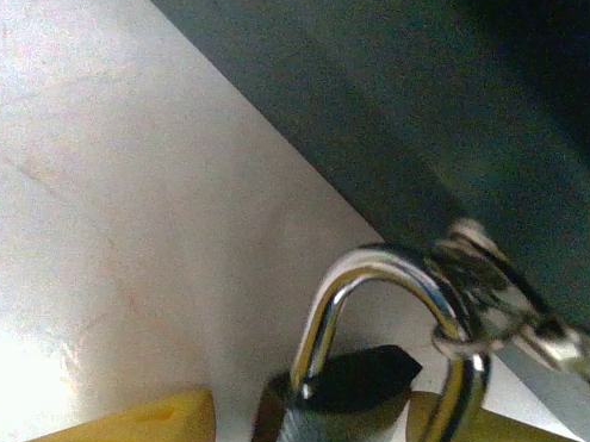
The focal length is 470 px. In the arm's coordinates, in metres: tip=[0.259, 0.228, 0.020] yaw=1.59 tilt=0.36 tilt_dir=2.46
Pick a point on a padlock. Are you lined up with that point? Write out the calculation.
Padlock: at (325, 440)
Spot straight below the gripper: (311, 415)
Error right in the image: about -0.001 m
Error up in the image: about 0.004 m
Image right, in the arm's axes = (cos(yaw), sin(yaw)) = (cos(1.59), sin(1.59)) = (-0.019, 1.000)
Image up, in the arm's axes = (-sin(yaw), cos(yaw)) = (-1.000, -0.019)
Move = error right * image right + error up * image up = -0.001 * (-0.019, 1.000) + 0.004 * (-1.000, -0.019) = (-0.004, -0.001) m
Target = tip + move = (0.259, 0.228) + (-0.004, -0.001) = (0.255, 0.227) m
Distance to move = sqrt((-0.004)^2 + (-0.001)^2) = 0.004 m
Lined up (within 0.02 m)? 0.004 < 0.02, so yes
